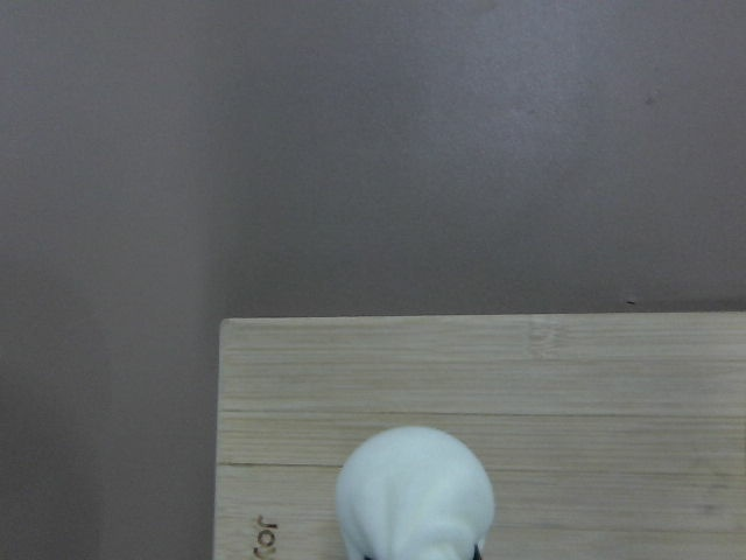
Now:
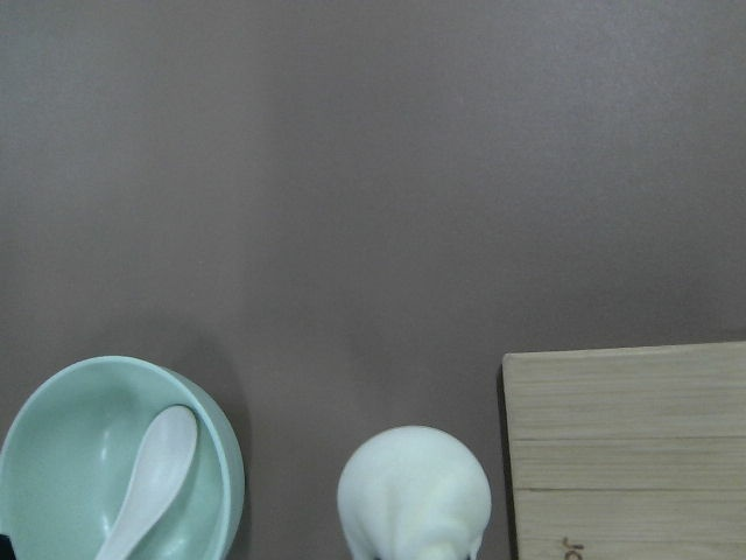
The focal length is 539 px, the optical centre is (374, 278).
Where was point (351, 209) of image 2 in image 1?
[91, 154]
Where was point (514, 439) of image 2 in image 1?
[222, 410]
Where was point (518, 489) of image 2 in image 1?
[219, 464]
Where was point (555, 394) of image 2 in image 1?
[267, 364]
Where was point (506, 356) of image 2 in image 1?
[224, 321]
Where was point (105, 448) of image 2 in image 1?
out of view
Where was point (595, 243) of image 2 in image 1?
[336, 207]
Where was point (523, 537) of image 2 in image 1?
[219, 515]
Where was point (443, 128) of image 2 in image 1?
[197, 73]
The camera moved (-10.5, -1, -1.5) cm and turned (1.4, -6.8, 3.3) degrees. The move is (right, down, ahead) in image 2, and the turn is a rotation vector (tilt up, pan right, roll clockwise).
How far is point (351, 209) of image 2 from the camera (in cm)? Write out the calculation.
In image 1: (91, 154)
Lens distortion: small
Corrected for the turn = (91, 154) rotated by (-1.4, 6.8, -3.3) degrees = (163, 188)
Disparity in x = 163 - 351 = -188 px
Pixels from centre = 163 - 374 = -211 px
Depth = (focal length * move right - pixels from centre * move ahead) / disparity = (539 * (-10.5) - (-211) * (-1.5)) / (-188) = (-5659.5 - 316.5) / (-188) = -5976 / (-188) = 31.8 cm
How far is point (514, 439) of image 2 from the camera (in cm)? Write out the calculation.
In image 1: (222, 410)
Lens distortion: small
Corrected for the turn = (222, 410) rotated by (-1.4, 6.8, -3.3) degrees = (296, 427)
Disparity in x = 296 - 514 = -218 px
Pixels from centre = 296 - 374 = -78 px
Depth = (focal length * move right - pixels from centre * move ahead) / disparity = (539 * (-10.5) - (-78) * (-1.5)) / (-218) = (-5659.5 - 117) / (-218) = -5776.5 / (-218) = 26.5 cm
